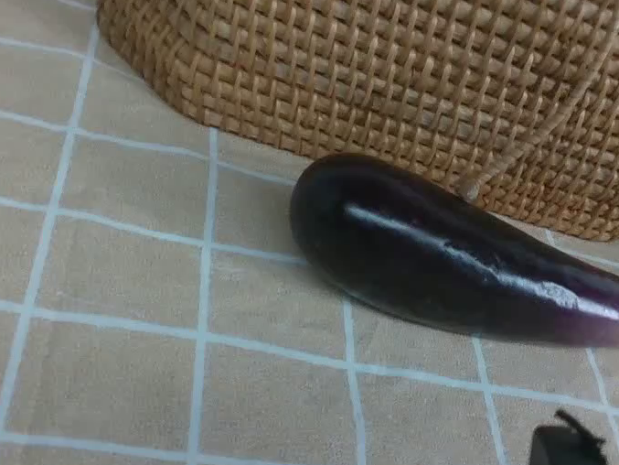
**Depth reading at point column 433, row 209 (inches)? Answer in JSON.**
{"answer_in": 10.0}

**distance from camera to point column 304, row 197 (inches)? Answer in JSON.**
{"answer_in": 9.9}

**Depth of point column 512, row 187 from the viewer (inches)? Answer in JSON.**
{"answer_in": 12.9}

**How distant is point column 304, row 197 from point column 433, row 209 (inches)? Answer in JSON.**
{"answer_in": 1.6}

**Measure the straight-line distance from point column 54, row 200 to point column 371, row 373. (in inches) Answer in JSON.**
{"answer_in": 4.4}

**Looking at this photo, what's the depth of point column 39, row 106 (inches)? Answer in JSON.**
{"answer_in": 11.2}

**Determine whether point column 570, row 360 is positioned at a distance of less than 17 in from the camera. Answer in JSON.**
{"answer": true}

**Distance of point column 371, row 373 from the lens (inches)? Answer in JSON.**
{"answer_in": 9.9}

